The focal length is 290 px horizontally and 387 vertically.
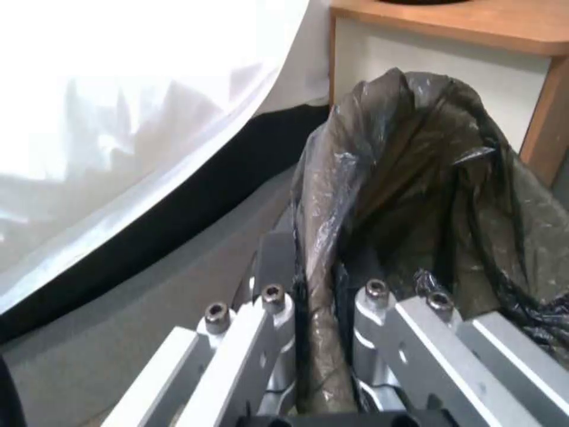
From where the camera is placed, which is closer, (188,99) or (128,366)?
(188,99)

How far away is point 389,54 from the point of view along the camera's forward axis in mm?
492

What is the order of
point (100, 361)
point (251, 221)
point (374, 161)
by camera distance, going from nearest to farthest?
point (374, 161) < point (100, 361) < point (251, 221)

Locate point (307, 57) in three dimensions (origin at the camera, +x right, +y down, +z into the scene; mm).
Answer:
(50, -237, 575)

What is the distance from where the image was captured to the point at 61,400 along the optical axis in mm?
474

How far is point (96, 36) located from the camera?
344mm

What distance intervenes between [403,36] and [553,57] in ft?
0.620

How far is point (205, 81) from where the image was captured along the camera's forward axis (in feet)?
1.321

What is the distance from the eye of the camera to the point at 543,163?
1.517ft

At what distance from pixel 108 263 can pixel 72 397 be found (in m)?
0.199

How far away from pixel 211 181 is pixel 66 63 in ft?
0.796

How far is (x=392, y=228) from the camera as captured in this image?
174mm

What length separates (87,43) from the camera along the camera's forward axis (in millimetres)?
339

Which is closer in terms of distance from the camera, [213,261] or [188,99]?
[188,99]

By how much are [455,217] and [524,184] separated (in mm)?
34

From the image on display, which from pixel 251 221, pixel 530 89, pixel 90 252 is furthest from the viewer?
pixel 251 221

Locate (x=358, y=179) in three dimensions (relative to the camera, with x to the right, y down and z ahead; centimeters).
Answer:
(3.3, -1.2, 12.5)

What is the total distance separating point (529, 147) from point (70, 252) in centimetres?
60.2

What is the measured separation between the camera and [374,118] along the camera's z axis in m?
0.131

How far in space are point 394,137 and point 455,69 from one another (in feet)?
1.182

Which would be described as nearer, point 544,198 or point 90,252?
point 544,198

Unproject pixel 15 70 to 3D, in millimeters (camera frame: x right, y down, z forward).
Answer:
(-288, -118, 311)

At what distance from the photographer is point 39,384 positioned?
44.5cm
